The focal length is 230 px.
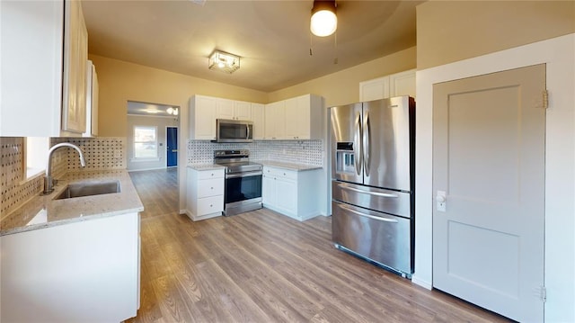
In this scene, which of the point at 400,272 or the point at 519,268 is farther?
the point at 400,272

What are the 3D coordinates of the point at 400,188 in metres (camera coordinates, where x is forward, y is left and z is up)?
(2.17, -1.08, -0.26)

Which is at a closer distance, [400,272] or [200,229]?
[400,272]

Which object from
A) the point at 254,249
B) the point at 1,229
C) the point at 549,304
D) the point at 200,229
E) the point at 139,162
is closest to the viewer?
the point at 1,229

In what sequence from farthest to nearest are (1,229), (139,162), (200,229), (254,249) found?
(139,162)
(200,229)
(254,249)
(1,229)

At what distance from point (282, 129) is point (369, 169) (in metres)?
2.28

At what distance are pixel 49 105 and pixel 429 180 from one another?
2586 mm

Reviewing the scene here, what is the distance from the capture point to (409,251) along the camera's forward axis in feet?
7.00

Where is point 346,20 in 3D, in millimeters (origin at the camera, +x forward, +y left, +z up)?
(2236, -584, 1401)

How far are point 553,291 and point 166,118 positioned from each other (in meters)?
11.2

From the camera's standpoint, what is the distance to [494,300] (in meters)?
1.71

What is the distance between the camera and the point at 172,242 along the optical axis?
2930 mm

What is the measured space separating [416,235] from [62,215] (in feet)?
8.74

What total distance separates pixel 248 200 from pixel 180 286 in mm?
2261

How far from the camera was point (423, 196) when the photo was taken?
6.72 ft

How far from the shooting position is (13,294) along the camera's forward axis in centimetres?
115

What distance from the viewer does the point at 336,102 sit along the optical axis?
154 inches

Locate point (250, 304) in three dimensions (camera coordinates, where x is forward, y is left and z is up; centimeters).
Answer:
(183, 30, -116)

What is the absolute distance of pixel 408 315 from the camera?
5.63ft

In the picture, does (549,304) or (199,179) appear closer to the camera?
(549,304)

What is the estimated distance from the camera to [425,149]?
2.02 metres

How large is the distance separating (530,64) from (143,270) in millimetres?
3647

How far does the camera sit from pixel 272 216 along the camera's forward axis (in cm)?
398
